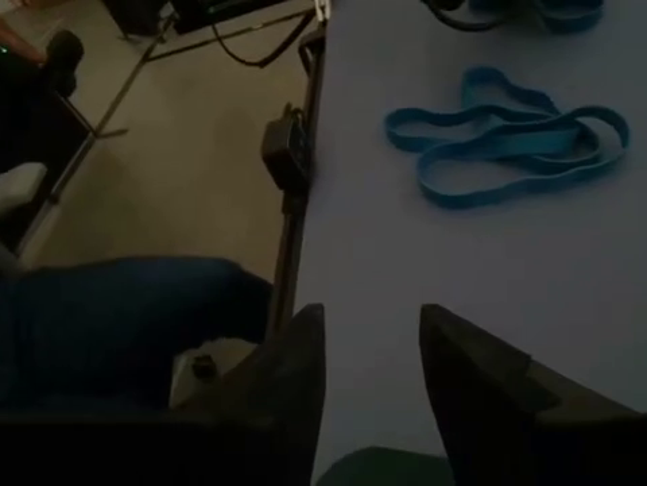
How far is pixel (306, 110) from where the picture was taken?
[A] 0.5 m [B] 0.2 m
[A]
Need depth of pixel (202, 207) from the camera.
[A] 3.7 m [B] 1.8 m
[B]
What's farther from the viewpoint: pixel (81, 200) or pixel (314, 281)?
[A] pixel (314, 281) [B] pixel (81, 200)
[B]
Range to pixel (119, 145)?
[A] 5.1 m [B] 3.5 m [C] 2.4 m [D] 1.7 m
[C]
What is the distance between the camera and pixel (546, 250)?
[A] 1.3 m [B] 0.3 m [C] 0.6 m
[B]
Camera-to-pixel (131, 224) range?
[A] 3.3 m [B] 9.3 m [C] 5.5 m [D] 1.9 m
[D]
